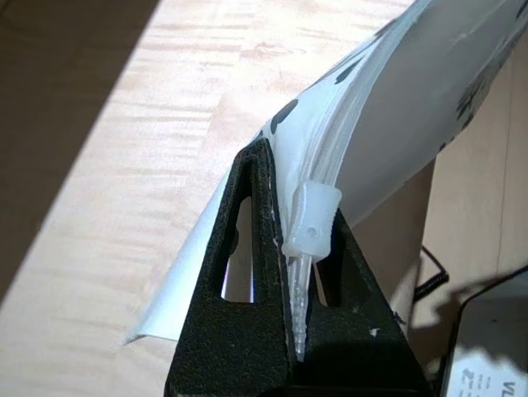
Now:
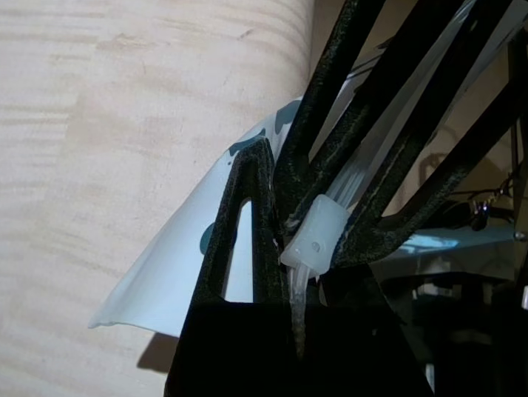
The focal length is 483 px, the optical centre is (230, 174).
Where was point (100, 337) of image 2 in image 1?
hidden
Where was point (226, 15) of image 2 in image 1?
[362, 23]
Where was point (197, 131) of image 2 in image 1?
hidden
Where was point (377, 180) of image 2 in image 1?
moved
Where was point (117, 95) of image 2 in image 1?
[254, 98]
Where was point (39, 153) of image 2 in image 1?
[184, 146]
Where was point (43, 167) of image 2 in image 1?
[186, 158]
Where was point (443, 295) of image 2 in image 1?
out of view
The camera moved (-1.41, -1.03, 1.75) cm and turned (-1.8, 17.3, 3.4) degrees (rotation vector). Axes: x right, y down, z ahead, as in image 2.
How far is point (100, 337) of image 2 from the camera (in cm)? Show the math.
Same point in image 1: hidden, so can't triangulate
Estimated depth ≈ 21.4 cm
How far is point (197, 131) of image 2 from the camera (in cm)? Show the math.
Same point in image 1: hidden, so can't triangulate
Estimated depth ≈ 26.3 cm
